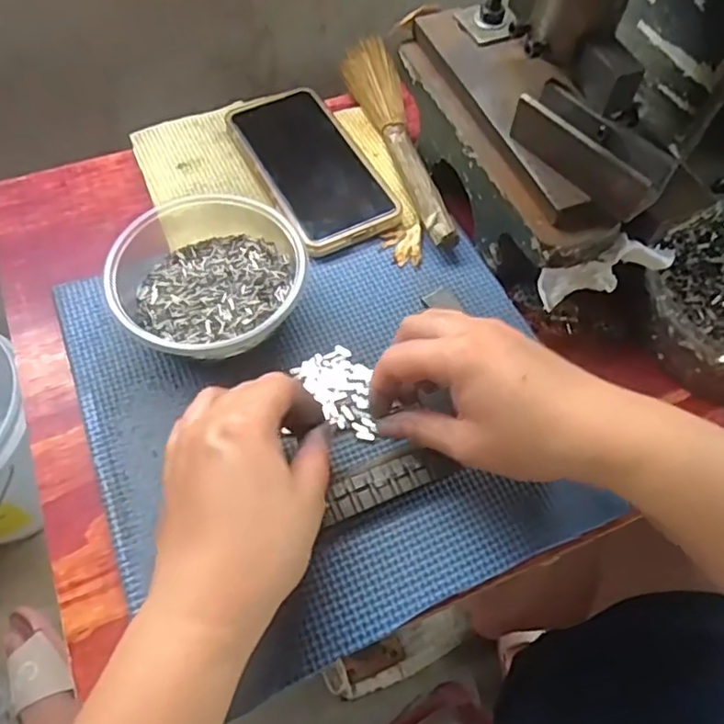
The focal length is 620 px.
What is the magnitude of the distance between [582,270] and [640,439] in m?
0.142

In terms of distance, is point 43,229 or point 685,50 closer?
point 685,50

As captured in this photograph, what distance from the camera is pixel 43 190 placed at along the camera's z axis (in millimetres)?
463

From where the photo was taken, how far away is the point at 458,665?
1001 millimetres

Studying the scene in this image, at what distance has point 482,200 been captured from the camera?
39.9 centimetres

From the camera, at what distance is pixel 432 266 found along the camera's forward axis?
0.421m

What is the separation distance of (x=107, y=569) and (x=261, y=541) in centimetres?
12.6

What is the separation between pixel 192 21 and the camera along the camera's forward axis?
0.605 m

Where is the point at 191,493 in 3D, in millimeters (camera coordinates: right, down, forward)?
(-72, 56, 260)

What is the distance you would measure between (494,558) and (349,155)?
0.306 metres

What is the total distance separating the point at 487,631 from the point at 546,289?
24.74 inches

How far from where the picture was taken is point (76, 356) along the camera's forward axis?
0.381 meters

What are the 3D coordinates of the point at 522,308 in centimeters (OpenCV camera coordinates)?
(10.8, -3.6, 41.4)

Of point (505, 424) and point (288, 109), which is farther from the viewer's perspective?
point (288, 109)

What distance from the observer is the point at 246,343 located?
1.182 ft

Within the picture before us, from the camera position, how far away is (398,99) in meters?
0.495

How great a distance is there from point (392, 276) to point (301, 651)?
23.8 cm

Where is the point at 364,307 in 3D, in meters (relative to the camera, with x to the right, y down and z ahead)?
(0.002, -0.036, 0.408)

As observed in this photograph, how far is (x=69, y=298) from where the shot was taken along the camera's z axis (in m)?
0.401

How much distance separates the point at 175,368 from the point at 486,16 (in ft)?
1.048

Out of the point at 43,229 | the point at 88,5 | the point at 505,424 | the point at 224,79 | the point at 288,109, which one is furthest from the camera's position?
the point at 224,79

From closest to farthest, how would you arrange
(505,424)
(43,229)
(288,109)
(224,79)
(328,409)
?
(505,424), (328,409), (43,229), (288,109), (224,79)

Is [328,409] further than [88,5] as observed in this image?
No
